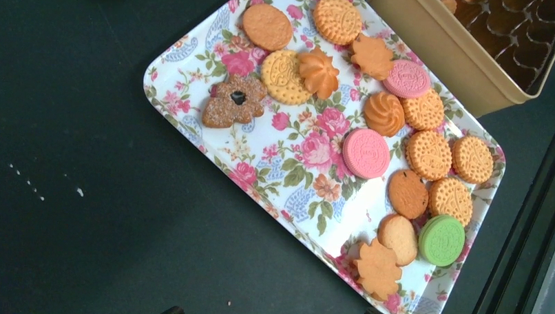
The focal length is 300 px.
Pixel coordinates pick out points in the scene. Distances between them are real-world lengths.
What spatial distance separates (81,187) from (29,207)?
1.16 inches

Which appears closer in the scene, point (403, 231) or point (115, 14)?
point (115, 14)

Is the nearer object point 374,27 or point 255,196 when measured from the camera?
point 255,196

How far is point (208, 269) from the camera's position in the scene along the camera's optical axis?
0.206m

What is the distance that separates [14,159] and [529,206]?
1.528ft

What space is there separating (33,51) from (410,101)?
0.982 ft

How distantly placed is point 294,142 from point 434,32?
16.3cm

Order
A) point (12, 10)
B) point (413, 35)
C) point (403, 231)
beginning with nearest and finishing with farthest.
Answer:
point (12, 10) → point (403, 231) → point (413, 35)

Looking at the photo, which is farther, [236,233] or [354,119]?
[354,119]

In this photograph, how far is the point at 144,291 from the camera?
0.190 meters

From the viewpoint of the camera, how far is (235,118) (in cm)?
22.3

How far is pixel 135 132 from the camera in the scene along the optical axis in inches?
8.18

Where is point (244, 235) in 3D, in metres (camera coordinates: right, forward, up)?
(-0.024, 0.219, -0.057)

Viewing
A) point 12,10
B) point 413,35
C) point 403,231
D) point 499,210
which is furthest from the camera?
point 499,210

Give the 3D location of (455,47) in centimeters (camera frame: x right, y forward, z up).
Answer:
(15.8, 26.7, 9.7)

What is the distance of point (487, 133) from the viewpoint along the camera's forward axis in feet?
0.997

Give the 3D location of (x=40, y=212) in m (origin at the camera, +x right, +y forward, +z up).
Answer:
(-0.145, 0.180, -0.034)

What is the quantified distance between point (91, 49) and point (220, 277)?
183mm

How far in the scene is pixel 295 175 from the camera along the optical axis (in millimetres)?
239

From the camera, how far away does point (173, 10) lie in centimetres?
23.5

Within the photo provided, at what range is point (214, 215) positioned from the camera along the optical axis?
21.4 centimetres

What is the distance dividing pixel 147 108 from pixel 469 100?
0.967ft

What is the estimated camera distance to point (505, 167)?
329mm
